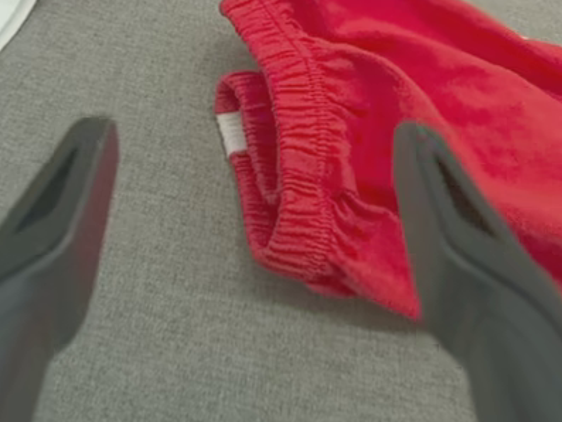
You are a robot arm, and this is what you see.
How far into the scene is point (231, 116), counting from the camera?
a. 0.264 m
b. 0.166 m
a

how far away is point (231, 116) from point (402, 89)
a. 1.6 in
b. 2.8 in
b

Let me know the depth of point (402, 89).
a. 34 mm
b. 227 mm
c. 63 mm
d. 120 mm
b

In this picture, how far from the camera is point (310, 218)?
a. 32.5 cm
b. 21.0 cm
b

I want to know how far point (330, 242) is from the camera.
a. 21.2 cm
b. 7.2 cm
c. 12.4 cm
a

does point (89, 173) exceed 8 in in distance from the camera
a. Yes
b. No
b

